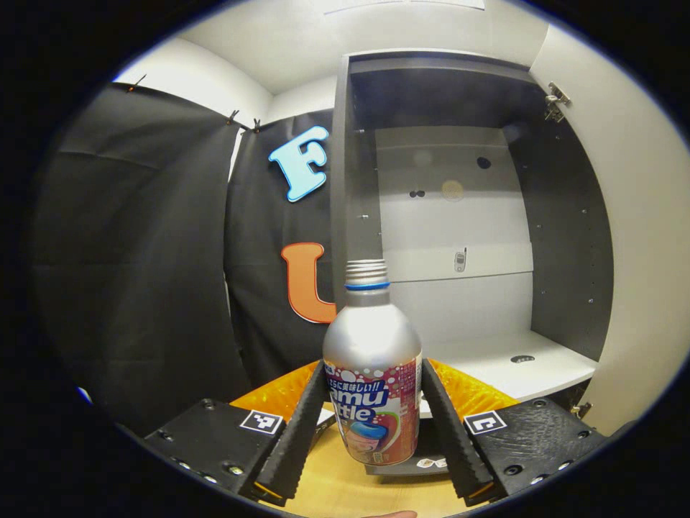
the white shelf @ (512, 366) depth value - 252 millimetres
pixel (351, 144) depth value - 254 millimetres
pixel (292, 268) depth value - 753 millimetres
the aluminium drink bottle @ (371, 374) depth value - 98 millimetres
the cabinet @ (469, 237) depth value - 438 millimetres
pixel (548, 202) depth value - 304 millimetres
